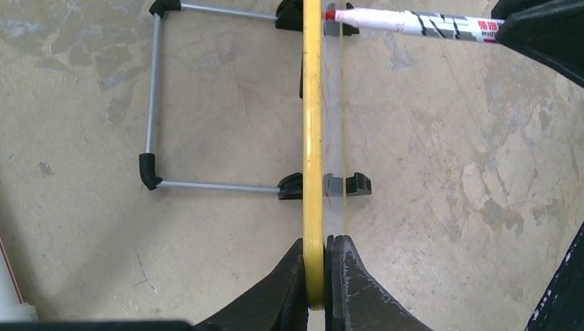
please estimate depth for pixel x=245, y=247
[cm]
~32.8 cm
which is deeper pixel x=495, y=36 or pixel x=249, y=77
pixel x=249, y=77
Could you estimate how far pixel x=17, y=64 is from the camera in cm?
~33.2 cm
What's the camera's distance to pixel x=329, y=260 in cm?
~12.0 cm
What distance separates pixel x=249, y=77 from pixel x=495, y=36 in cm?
~22.7 cm
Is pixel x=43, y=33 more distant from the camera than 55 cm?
no
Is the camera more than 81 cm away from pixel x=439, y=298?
no
